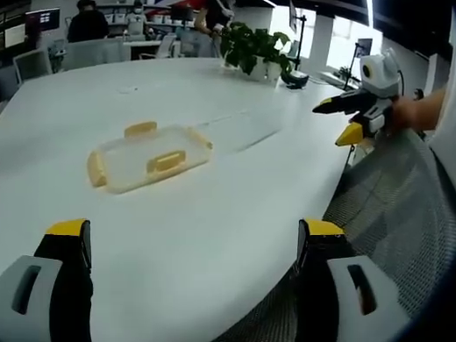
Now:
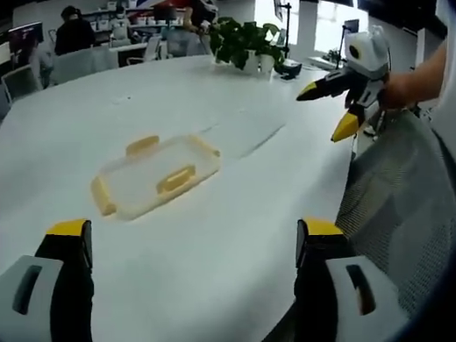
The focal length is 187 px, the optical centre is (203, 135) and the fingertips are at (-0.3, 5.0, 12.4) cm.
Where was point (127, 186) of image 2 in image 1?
[121, 163]
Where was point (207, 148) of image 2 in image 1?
[201, 140]
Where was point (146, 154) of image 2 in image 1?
[143, 138]
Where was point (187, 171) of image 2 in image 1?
[177, 156]
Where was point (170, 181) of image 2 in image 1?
[160, 162]
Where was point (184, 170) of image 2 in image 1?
[174, 154]
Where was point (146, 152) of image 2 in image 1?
[144, 136]
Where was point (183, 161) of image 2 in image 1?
[175, 147]
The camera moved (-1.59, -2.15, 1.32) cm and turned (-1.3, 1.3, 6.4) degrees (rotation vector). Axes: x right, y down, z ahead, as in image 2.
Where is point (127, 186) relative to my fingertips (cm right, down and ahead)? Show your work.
Match in image 1: (121, 163)
Lens distortion: small
Corrected for the turn = (121, 163) rotated by (1.3, -1.3, -6.4) degrees = (120, 168)
Parallax in y = 168 − 186 = -18 px
Pixels from centre = 168 − 135 = 33 px
Depth = (focal length × move down − pixels from centre × move ahead) ÷ parallax = (187 × (-2.15) − 33 × 1.32) ÷ (-18) = (-402.05 − 43.56) ÷ (-18) = -445.61 ÷ (-18) = 24.8 cm
Right of the camera ≈ -11.0 cm
Down from the camera ≈ 7.3 cm
From the fingertips = (right, down, depth) − fingertips = (-11.0, 7.3, 24.8) − (-0.3, 5.0, 12.4) = (-10.7, 2.3, 12.4) cm
Between the fingers? no
